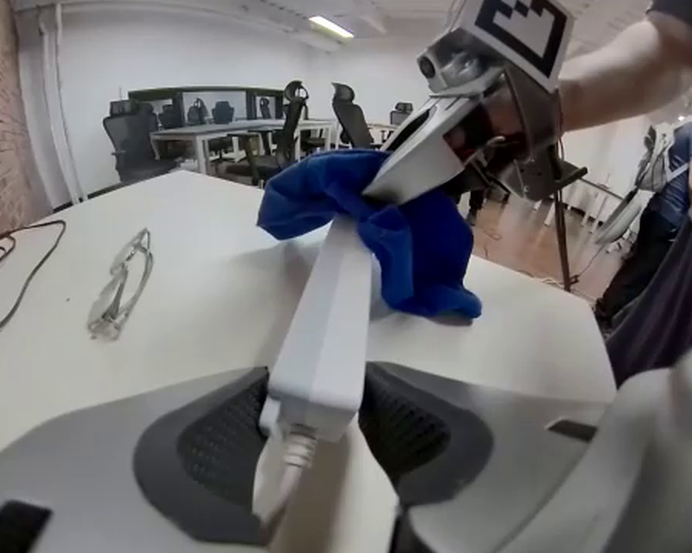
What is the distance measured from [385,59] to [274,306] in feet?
18.229

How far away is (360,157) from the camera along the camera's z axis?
0.152 metres

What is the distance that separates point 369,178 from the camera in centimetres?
15.7

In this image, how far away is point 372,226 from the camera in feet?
0.461

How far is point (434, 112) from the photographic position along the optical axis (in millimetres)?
131

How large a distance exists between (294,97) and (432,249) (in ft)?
6.303

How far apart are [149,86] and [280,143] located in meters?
2.667

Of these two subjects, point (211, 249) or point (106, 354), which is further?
point (211, 249)

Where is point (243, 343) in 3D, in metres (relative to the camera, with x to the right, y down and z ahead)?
(-0.066, 0.046, 0.142)

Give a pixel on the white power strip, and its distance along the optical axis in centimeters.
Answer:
(329, 304), 10.6 centimeters

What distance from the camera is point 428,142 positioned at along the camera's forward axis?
121 mm

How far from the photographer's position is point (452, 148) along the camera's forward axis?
4.87 inches

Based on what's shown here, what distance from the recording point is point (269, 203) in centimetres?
17.5

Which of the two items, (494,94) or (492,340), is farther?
(492,340)

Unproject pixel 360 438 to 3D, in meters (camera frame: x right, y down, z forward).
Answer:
(0.010, 0.084, 0.110)

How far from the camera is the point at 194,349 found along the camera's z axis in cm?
13.0

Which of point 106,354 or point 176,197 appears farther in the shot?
point 176,197

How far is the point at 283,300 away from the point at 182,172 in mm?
507
